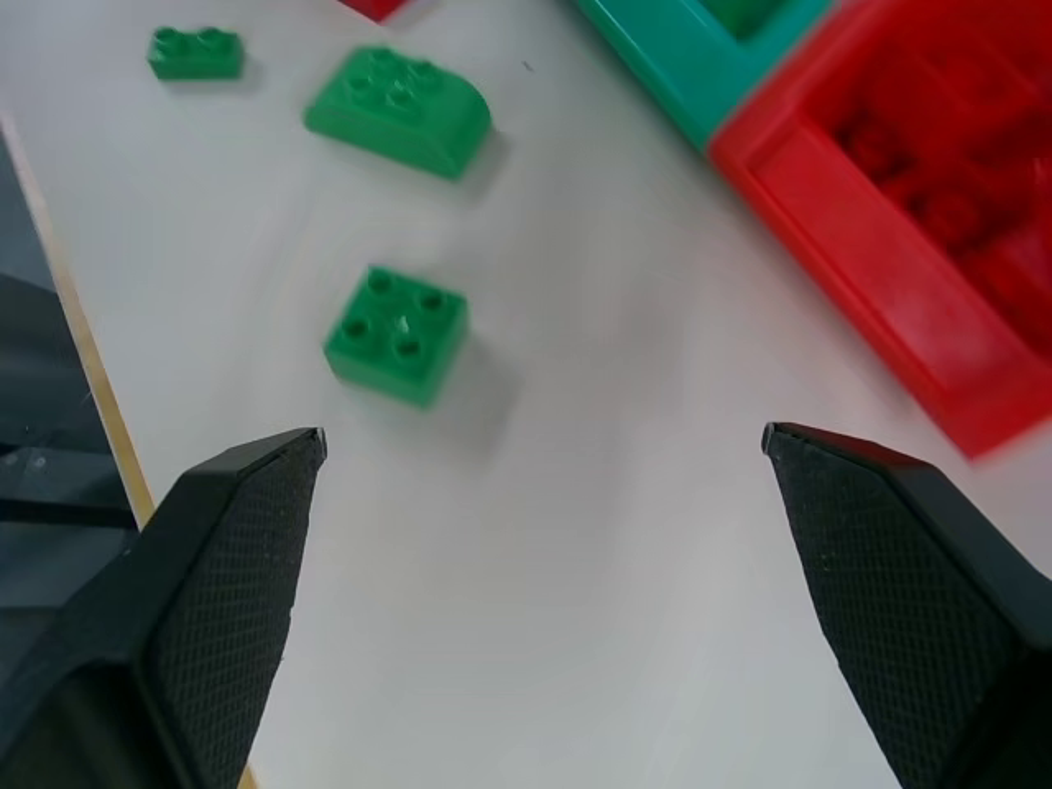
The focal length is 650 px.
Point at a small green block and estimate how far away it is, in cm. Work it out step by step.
Position in the image: (392, 106)
Endpoints: (328, 82), (485, 136)
Apparent size = sqrt((485 - 328)^2 + (136 - 82)^2) = 166 px
Physical size ≈ 5.8 cm
Depth = focal length * physical size / apparent size = 650 * 5.8 / 166 = 22.7 cm
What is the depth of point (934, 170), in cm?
19.5
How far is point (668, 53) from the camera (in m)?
0.22
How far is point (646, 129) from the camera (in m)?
0.25
